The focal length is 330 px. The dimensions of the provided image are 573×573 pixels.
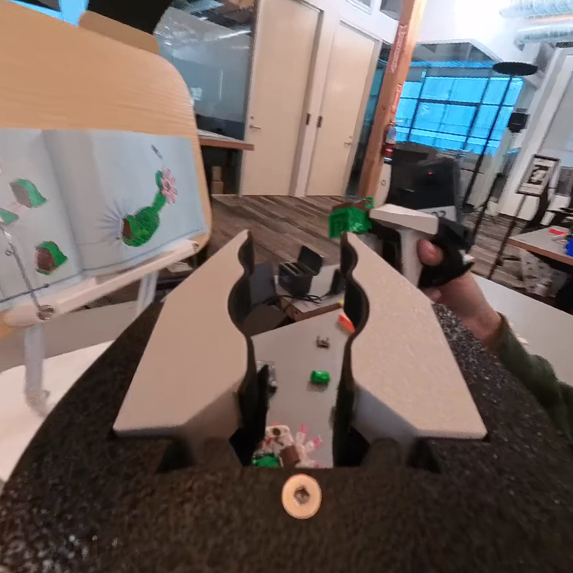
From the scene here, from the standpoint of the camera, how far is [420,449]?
0.064 meters

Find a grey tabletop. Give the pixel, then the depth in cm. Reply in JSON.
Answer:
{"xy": [287, 355], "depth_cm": 52.4}

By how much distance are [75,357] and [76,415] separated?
445 mm

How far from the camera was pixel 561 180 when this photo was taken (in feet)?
11.430

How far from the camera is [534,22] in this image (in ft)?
13.871

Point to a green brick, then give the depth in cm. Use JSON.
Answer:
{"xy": [319, 377], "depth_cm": 47.2}

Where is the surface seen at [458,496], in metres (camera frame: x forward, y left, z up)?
(0.051, -0.026, -0.032)

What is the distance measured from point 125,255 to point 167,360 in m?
0.281

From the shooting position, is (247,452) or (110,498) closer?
(110,498)

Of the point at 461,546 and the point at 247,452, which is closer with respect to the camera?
the point at 461,546

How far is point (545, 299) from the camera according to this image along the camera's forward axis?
2.203 meters

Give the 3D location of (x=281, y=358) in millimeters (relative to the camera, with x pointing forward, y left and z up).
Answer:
(516, 7, -110)

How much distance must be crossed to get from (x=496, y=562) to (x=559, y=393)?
0.298 meters

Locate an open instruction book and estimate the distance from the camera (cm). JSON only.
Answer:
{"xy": [46, 207], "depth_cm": 26.7}

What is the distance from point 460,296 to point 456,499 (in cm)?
25.9

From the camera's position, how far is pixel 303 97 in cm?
438.9

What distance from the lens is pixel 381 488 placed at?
5.2cm

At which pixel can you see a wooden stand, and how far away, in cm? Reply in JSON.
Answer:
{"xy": [12, 80], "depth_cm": 24.3}

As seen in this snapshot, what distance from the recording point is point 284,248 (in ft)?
9.607

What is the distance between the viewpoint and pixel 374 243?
0.870 feet

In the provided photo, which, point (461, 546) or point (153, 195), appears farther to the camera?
point (153, 195)
